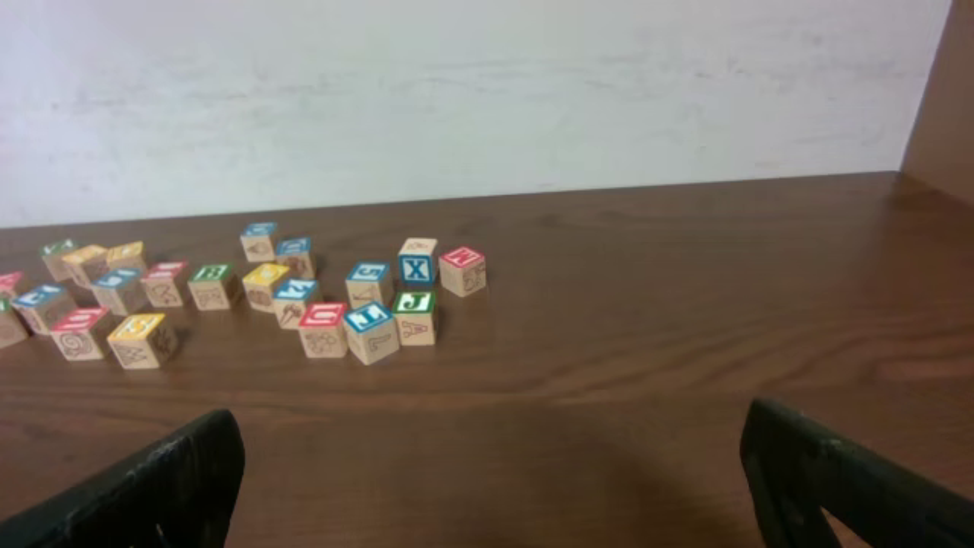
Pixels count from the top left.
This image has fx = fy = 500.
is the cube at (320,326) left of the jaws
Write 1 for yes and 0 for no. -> 1
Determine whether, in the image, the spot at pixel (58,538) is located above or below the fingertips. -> In the image, the spot at pixel (58,538) is below the fingertips.
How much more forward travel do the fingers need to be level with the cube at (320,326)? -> 238 millimeters from the fingertips.
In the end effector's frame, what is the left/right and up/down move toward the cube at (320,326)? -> Shift 120 millimeters to the left and 114 millimeters down.
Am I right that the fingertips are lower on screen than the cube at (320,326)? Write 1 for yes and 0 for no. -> 1.
